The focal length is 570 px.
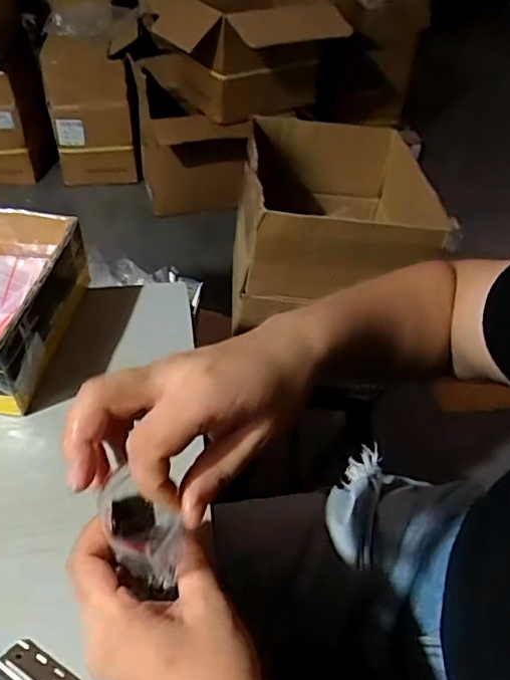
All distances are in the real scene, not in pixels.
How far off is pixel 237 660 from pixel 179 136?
1.75 m

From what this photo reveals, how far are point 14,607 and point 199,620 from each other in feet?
0.45

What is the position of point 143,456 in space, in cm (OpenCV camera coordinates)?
(-5.0, 5.2, 24.8)

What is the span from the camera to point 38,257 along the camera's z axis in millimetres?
529

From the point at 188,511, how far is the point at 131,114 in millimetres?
2077

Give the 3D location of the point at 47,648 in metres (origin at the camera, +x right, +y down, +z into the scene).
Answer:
(-0.118, 0.176, 0.317)

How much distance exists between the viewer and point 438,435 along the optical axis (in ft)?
4.39

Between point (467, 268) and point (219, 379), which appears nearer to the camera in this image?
point (219, 379)

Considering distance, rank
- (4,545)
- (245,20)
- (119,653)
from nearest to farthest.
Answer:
(119,653) < (4,545) < (245,20)

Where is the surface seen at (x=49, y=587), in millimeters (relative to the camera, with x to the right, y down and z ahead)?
(-126, 151, 340)

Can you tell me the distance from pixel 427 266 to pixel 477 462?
107.8cm

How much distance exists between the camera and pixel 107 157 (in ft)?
7.06

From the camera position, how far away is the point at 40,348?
448 mm

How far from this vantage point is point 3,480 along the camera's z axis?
39.2cm

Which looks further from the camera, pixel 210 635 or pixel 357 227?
pixel 357 227

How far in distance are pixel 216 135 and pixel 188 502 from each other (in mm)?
1729

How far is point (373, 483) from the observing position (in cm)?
57.8

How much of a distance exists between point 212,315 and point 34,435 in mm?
775

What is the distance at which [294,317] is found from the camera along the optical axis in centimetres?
33.4

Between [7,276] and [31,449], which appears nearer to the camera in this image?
[31,449]

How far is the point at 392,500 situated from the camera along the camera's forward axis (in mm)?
582

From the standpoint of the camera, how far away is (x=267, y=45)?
1.65 meters

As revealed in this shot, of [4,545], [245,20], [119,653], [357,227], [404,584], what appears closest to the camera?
[119,653]
